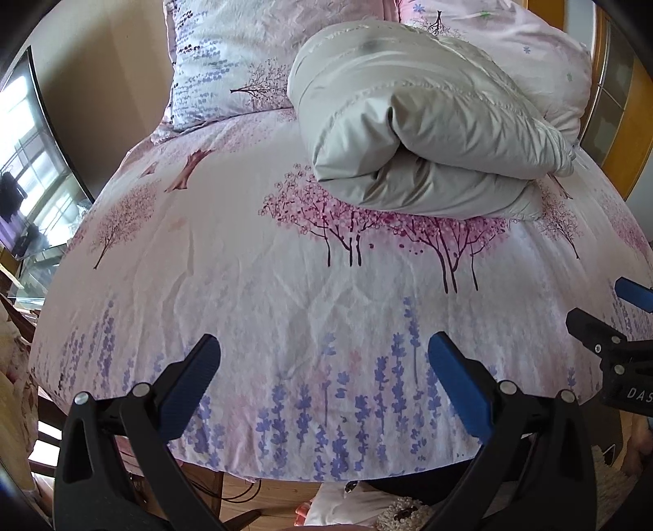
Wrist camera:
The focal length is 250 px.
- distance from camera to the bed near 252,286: 0.184 meters.
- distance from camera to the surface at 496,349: 0.142 meters.
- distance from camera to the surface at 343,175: 0.145 meters.
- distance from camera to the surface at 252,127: 0.359 meters.
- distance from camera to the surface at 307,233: 0.212 meters.
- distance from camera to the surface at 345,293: 0.177 meters.
